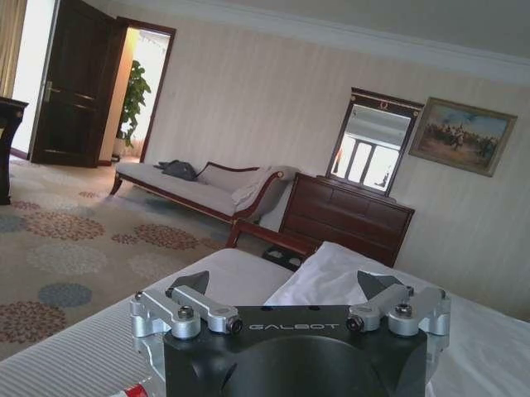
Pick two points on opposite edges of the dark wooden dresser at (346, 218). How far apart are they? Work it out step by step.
Real size ≈ 112.9 cm
Edges: (289, 201), (403, 236)
Size in pixels = √((403 - 289)² + (236 - 201)²) = 119 px
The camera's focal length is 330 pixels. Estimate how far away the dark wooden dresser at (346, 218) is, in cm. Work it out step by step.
Depth = focal length × real size / size in pixels = 330 × 112.9 / 119 = 313.1 cm
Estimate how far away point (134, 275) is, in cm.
207.9
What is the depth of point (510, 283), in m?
3.19
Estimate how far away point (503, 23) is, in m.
2.57
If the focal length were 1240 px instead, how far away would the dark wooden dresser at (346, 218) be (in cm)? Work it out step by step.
Depth = focal length × real size / size in pixels = 1240 × 112.9 / 119 = 1176.4 cm
